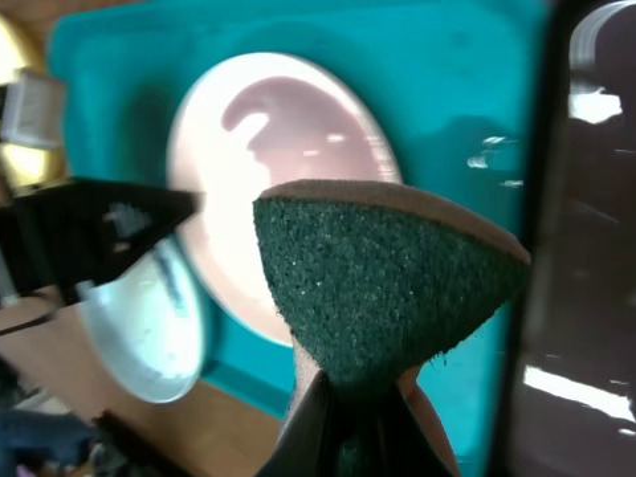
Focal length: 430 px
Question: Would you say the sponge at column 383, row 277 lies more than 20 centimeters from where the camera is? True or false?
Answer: false

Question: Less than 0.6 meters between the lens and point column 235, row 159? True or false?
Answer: true

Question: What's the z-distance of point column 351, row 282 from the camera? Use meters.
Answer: 0.079 meters

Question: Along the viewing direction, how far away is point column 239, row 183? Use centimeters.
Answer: 30.5 centimeters

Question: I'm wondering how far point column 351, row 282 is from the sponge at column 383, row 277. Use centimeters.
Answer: 0.6 centimeters

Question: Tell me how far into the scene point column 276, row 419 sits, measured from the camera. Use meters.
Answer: 0.368 meters

